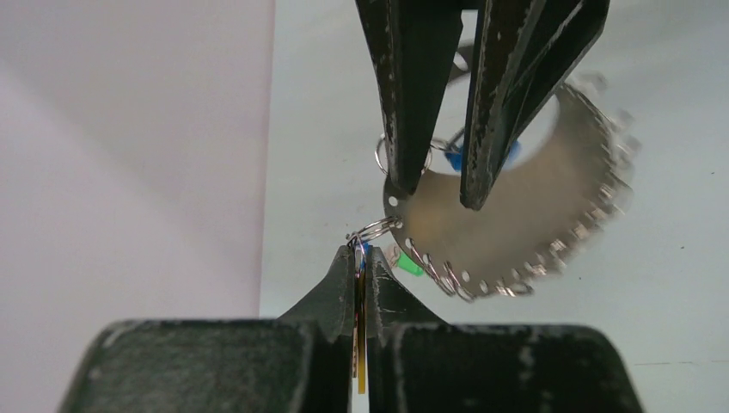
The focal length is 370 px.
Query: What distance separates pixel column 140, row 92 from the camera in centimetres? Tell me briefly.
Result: Maybe 60.1 centimetres.
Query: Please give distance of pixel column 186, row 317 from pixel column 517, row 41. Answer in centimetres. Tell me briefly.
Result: Best guess: 71.3 centimetres.
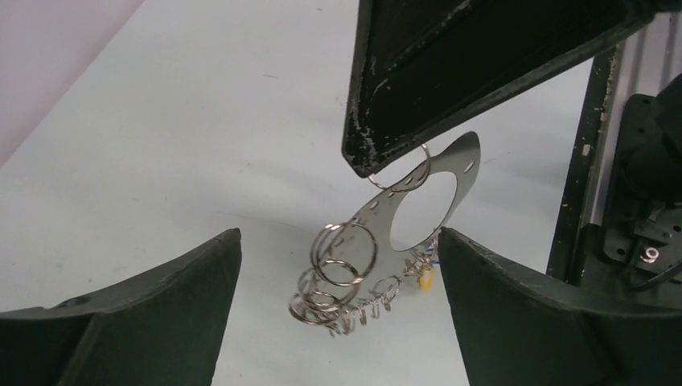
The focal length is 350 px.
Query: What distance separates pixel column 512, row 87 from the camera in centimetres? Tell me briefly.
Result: Maybe 8.7 centimetres.
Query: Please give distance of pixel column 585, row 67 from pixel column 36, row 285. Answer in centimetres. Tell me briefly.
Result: Best guess: 70.7 centimetres.
